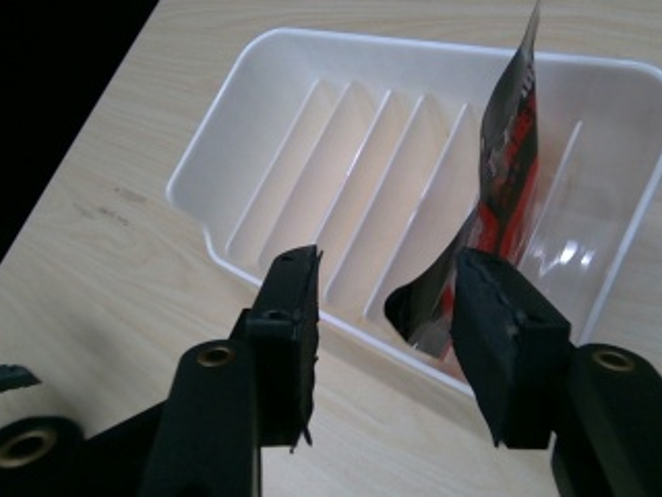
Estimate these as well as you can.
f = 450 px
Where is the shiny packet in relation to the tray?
The shiny packet is standing in one of the tray's slots.
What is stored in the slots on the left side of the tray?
Nothing; those slots are empty.
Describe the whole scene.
A white plastic tray with a row of raised dividers sits on a pale wood-grain surface. A shiny packet with red and dark colouring stands upright in it, towards the right. Two black gripper fingers reach in from the bottom of the view.
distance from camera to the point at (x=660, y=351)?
20.9 cm
